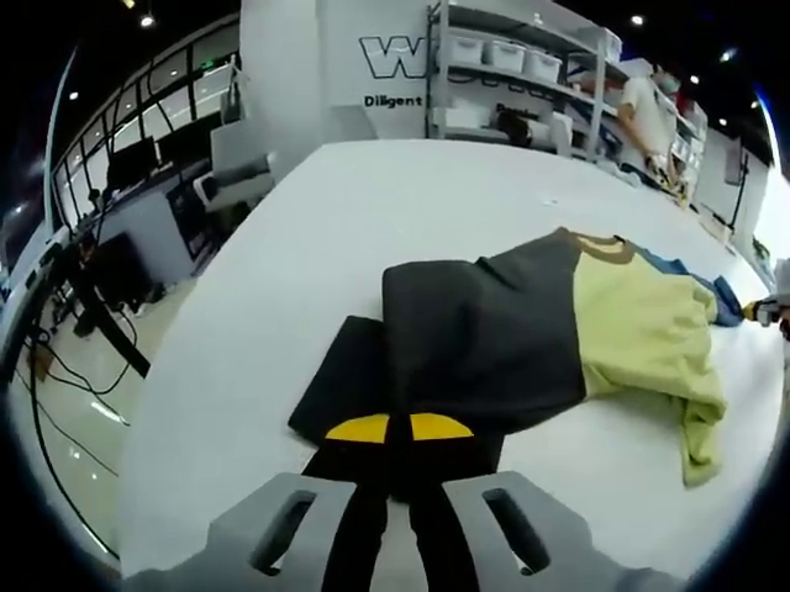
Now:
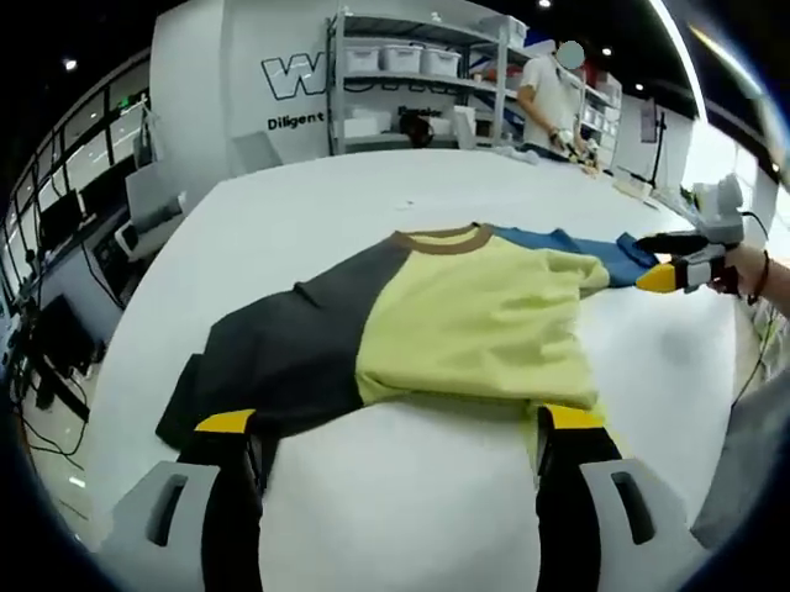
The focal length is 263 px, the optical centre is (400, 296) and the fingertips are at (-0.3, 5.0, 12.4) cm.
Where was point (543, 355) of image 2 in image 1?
[704, 367]
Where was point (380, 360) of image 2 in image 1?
[601, 353]
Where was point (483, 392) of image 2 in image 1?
[679, 393]
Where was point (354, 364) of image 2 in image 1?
[578, 354]
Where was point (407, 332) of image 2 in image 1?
[613, 329]
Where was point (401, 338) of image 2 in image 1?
[611, 333]
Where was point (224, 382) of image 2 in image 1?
[432, 356]
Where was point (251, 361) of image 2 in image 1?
[462, 336]
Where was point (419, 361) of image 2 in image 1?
[632, 359]
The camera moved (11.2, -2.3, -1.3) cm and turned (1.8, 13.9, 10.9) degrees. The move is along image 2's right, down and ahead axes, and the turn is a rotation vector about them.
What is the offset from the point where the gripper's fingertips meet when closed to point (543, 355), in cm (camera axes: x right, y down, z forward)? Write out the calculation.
In image 1: (704, 367)
Lens distortion: too large to triangulate
Depth by eye ≈ 14.3 cm
Right of the camera ≈ 8.9 cm
Down from the camera ≈ 3.7 cm
Offset = (right, down, depth) - fingertips = (8.9, 3.7, 14.3) - (-0.3, 5.0, 12.4) = (9.2, -1.3, 1.9) cm
If I closed now, would that point be between the fingertips? no
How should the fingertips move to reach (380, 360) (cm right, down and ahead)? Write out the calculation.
In image 1: (601, 353)
Lens distortion: too large to triangulate
Depth by eye ≈ 16.6 cm
Right of the camera ≈ -1.3 cm
Down from the camera ≈ 4.2 cm
Offset = (right, down, depth) - fingertips = (-1.3, 4.2, 16.6) - (-0.3, 5.0, 12.4) = (-1.0, -0.8, 4.2) cm
If I closed now, would that point be between the fingertips? no
